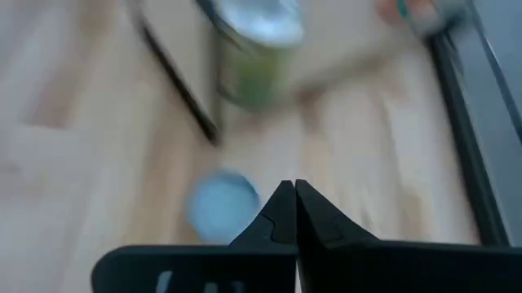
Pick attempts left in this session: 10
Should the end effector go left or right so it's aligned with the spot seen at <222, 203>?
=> left
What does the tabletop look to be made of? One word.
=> Wood
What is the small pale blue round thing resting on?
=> The light tabletop
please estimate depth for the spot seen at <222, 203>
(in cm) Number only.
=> 23.2
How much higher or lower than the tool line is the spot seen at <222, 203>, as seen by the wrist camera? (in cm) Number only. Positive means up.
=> -7.1
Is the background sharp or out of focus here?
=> Out of focus, quite blurry
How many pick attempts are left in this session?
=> There are 10 pick attempts left in this session.
